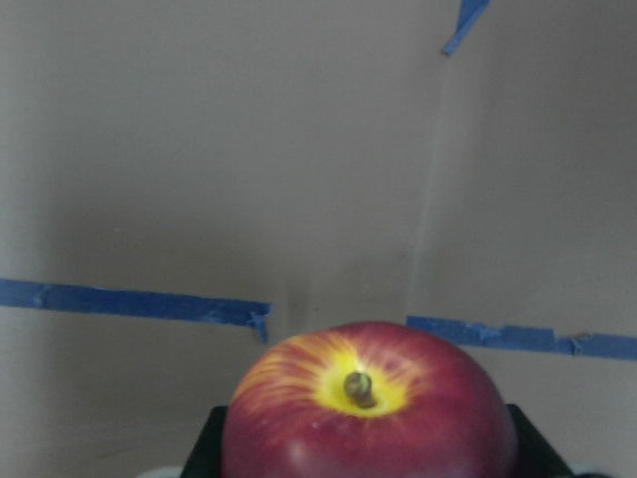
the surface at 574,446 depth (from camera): 21 centimeters
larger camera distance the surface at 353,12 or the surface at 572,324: the surface at 572,324
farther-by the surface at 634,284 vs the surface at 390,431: 5 centimeters
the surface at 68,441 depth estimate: 20 centimeters
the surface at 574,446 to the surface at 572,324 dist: 5 centimeters
